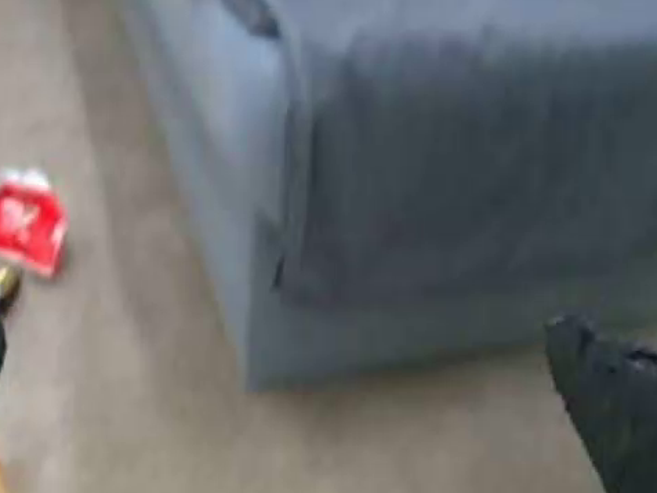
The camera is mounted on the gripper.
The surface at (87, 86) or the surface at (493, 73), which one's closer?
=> the surface at (493, 73)
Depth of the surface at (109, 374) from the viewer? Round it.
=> about 74 cm
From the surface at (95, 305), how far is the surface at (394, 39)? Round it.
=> about 45 cm
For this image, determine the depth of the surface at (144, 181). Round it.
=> about 104 cm
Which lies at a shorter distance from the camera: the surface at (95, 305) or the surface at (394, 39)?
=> the surface at (394, 39)
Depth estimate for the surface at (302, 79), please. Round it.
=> about 56 cm
